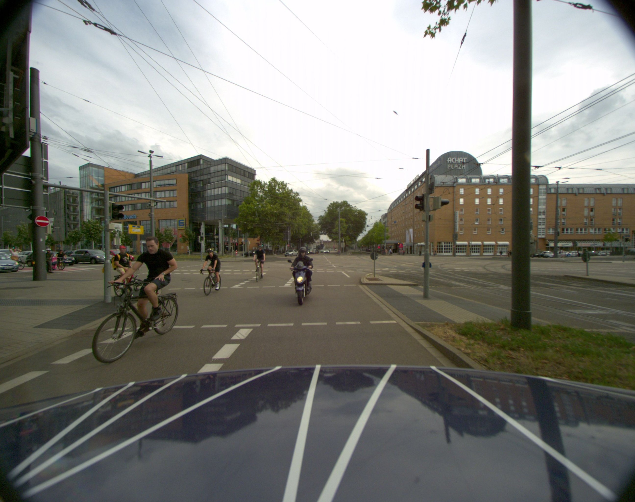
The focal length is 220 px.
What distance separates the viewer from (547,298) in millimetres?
7741

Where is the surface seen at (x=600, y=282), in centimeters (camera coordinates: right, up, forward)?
(1358, -140, 1076)

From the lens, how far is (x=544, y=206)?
6245 cm

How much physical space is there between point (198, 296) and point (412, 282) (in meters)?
9.81

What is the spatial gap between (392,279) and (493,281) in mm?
5073

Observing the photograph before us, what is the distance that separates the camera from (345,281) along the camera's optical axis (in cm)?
1119

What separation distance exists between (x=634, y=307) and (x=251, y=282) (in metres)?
14.0

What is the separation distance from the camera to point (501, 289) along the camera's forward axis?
9615 millimetres

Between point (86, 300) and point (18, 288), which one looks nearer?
point (86, 300)

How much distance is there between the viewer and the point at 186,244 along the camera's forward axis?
64053 mm

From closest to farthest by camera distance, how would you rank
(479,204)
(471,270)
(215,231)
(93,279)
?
(93,279) < (471,270) < (479,204) < (215,231)

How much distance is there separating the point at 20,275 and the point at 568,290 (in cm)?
3188

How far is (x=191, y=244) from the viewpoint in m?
68.5

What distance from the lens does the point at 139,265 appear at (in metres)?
3.92

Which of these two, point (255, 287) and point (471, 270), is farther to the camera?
point (471, 270)

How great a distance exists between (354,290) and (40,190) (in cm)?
1777

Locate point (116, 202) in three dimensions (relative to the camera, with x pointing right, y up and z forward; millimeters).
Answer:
(-65598, 16406, 72105)

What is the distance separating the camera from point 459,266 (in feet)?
71.2

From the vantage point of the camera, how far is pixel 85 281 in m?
13.5

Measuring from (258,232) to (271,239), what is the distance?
10.2 m

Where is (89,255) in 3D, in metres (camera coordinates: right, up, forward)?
(-24.82, -0.16, 24.17)

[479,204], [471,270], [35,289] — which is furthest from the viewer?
[479,204]

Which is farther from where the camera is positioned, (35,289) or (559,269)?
(559,269)
